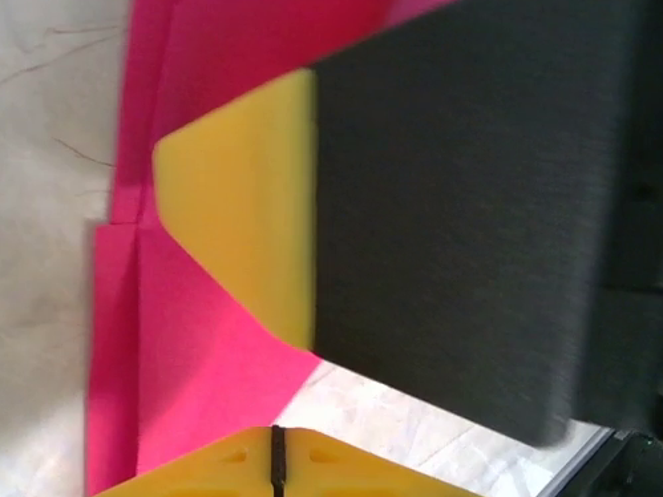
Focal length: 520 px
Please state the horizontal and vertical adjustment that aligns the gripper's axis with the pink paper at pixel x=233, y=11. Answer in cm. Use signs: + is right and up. -0.9, 7.1
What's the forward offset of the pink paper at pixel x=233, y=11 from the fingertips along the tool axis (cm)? 4.5
